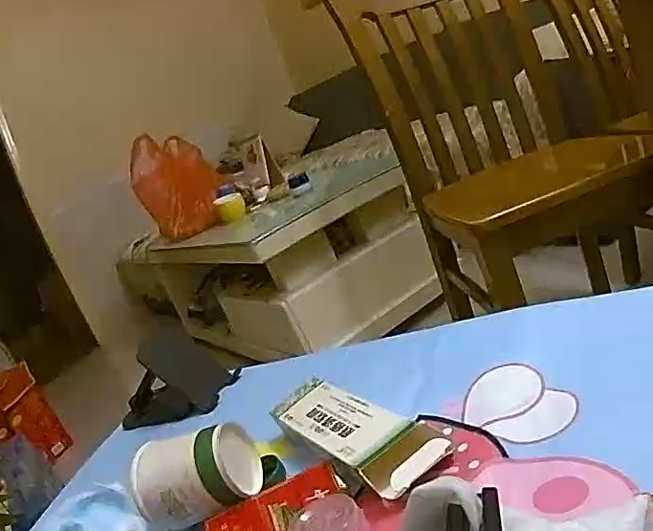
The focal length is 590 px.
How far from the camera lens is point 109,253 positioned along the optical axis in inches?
135.75

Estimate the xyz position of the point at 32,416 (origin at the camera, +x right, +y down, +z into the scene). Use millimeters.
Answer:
(-1163, 514, 2012)

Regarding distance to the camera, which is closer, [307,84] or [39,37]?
[39,37]

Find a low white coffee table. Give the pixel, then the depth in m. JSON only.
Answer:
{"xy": [287, 257], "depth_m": 1.574}

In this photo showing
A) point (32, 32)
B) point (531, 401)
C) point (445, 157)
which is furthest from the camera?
point (32, 32)

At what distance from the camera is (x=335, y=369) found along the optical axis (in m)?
0.517

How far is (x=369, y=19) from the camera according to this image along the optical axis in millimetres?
1207

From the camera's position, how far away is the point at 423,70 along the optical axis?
1.249m

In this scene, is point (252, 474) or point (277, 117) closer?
point (252, 474)

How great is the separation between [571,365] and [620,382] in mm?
43

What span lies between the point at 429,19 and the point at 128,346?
2490 mm

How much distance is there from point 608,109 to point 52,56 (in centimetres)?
322.8

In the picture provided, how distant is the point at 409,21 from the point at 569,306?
97.7 cm

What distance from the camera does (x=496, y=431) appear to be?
329 millimetres

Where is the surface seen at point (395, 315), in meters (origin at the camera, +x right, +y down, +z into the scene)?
(0.197, 0.142, 1.671)

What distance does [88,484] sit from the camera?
530mm

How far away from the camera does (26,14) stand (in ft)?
10.156

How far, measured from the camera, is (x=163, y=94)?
11.837ft

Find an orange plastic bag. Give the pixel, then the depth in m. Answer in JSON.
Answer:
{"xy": [170, 183], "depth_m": 2.163}
